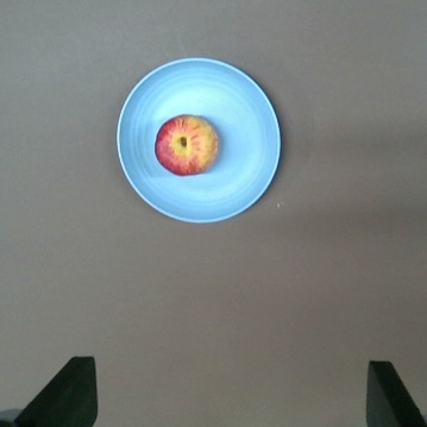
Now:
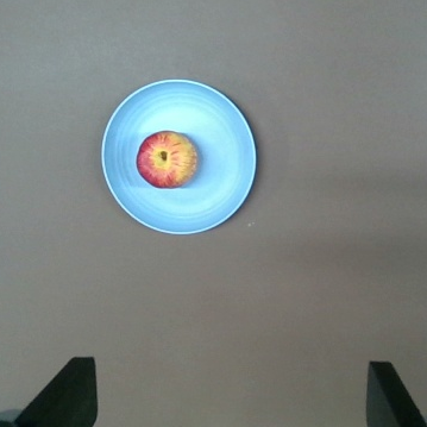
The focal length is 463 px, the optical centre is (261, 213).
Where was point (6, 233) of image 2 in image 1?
[28, 238]
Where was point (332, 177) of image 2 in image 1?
[362, 147]
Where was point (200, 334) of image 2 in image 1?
[237, 323]
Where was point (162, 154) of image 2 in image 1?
[181, 139]
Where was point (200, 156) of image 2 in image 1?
[221, 138]
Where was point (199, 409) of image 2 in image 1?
[243, 398]
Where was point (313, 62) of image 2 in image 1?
[332, 24]
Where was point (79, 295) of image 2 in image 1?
[109, 294]
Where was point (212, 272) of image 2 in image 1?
[244, 258]
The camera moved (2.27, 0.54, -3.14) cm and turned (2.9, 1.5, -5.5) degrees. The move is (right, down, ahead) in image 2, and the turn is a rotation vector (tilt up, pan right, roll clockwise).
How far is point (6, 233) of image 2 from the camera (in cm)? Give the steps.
Match in image 1: (28, 238)
Lens distortion: small
With the camera's turn undone = (28, 238) rotated by (-2.9, -1.5, 5.5) degrees = (9, 239)
Shift in y = 239 − 233 = 6 px, too small to triangulate
Depth ≈ 64.3 cm
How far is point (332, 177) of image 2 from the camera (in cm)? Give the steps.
Match in image 1: (362, 147)
Lens distortion: small
With the camera's turn undone = (362, 147) rotated by (-2.9, -1.5, 5.5) degrees = (354, 180)
Shift in x = 354 − 332 = 22 px
Pixels from centre = 354 − 261 = 93 px
Depth = (focal length × move right − pixels from centre × move ahead) / shift = (463 × 2.27 − 93 × (-3.14)) / 22 = (1051.01 − (-292.02)) / 22 = 1343.03 / 22 = 61.0 cm
